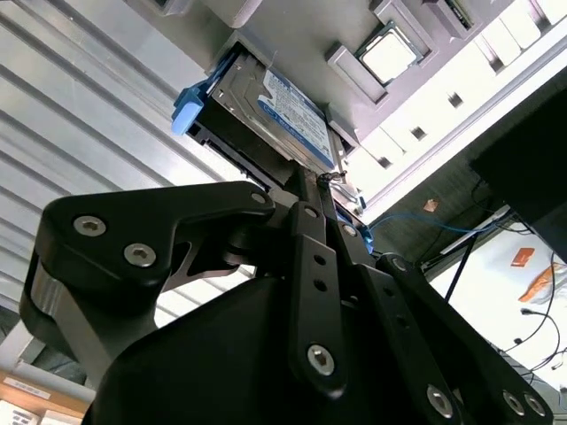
What's the distance from my viewpoint to the spot at pixel (46, 79)?
(A) 29 cm
(B) 62 cm

A

What depth would a depth sensor at the camera report for the spot at pixel (538, 347)?
(A) 499 cm
(B) 280 cm
(C) 158 cm

C

Tell me by how much the spot at pixel (541, 280) is farther from the camera than the spot at pixel (116, 238).
(A) 65 cm
(B) 128 cm

B

Is the spot at pixel (234, 183) more distant from the camera than 20 cm?
(A) Yes
(B) No

B

Using depth, how far is the spot at pixel (541, 280) from the spot at pixel (538, 347)?
(A) 13 cm
(B) 29 cm
(C) 44 cm
(D) 19 cm

C

